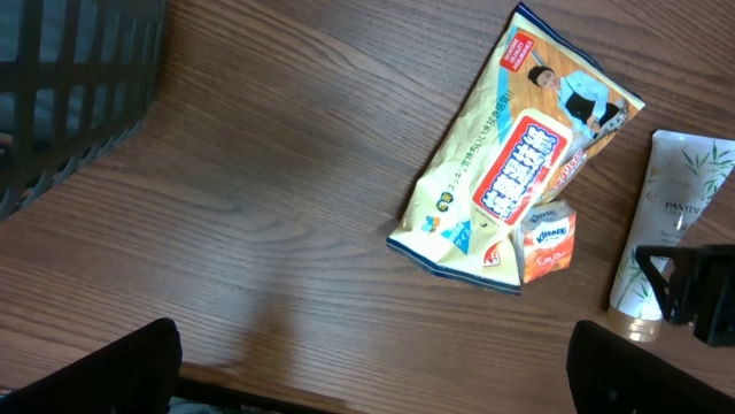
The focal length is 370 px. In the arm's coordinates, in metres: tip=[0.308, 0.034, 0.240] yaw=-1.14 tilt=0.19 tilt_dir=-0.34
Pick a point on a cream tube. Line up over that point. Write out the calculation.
Cream tube: at (693, 160)
Where the gripper would land: (332, 157)
Error right in the picture ≈ 0.335 m
Error up in the picture ≈ -0.002 m
Picture right, in the arm's axes = (cos(yaw), sin(yaw)) = (cos(-1.14), sin(-1.14)) = (0.418, -0.909)
Picture up, in the arm's axes = (-sin(yaw), cos(yaw)) = (0.909, 0.418)
Move = error right × picture right + error up × picture up = 0.335 × (0.418, -0.909) + (-0.002) × (0.909, 0.418) = (0.138, -0.305) m
Target = tip + move = (0.308, 0.034) + (0.138, -0.305) = (0.446, -0.271) m
Length of the move = √(0.138² + (-0.305)²) = 0.335 m
Lined up before moving (within 0.02 m)? 0.335 ≥ 0.02, so no
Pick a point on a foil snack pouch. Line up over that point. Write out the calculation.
Foil snack pouch: at (547, 109)
Where the gripper would land: (332, 157)
Error right in the picture ≈ 0.186 m
Error up in the picture ≈ 0.043 m
Picture right, in the arm's axes = (cos(yaw), sin(yaw)) = (cos(-1.14), sin(-1.14)) = (0.418, -0.909)
Picture up, in the arm's axes = (-sin(yaw), cos(yaw)) = (0.909, 0.418)
Move = error right × picture right + error up × picture up = 0.186 × (0.418, -0.909) + 0.043 × (0.909, 0.418) = (0.117, -0.151) m
Target = tip + move = (0.308, 0.034) + (0.117, -0.151) = (0.425, -0.117) m
Length of the move = √(0.117² + (-0.151)²) = 0.191 m
Lined up before moving (within 0.02 m)? 0.191 ≥ 0.02, so no
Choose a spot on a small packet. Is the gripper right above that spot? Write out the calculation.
Small packet: at (544, 234)
Where the gripper would land: (332, 157)
Error right in the picture ≈ 0.193 m
Error up in the picture ≈ -0.068 m
Picture right, in the arm's axes = (cos(yaw), sin(yaw)) = (cos(-1.14), sin(-1.14)) = (0.418, -0.909)
Picture up, in the arm's axes = (-sin(yaw), cos(yaw)) = (0.909, 0.418)
Move = error right × picture right + error up × picture up = 0.193 × (0.418, -0.909) + (-0.068) × (0.909, 0.418) = (0.019, -0.204) m
Target = tip + move = (0.308, 0.034) + (0.019, -0.204) = (0.327, -0.170) m
Length of the move = √(0.019² + (-0.204)²) = 0.205 m
Lined up (within 0.02 m)? 0.205 ≥ 0.02, so no
